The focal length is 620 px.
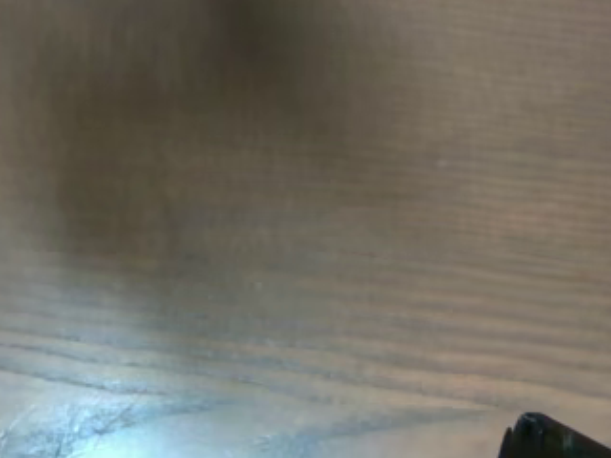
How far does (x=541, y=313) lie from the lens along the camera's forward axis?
0.888ft

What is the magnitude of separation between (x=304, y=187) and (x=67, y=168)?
0.306 feet

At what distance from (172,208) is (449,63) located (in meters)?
0.129

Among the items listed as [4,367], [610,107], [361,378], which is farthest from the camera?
[610,107]

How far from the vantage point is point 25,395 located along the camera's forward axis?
0.222 metres

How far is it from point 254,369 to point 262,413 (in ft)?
0.057

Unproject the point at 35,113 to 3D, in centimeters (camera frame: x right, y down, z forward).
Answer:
(-10.5, -4.5, 22.8)

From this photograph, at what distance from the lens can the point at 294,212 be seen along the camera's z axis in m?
0.249

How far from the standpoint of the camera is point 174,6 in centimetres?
24.3

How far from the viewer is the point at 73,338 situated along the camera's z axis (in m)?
0.227

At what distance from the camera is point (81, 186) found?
0.231 meters

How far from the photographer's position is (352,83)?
25.8cm

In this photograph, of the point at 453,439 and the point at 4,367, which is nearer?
the point at 4,367

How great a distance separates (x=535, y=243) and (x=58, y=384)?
20.0cm

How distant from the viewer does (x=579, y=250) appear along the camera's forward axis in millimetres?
276

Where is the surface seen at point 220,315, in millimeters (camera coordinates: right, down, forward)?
(-34, 34, 240)

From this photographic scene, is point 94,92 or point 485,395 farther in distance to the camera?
point 485,395

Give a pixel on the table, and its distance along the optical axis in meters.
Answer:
(323,172), 0.253 meters
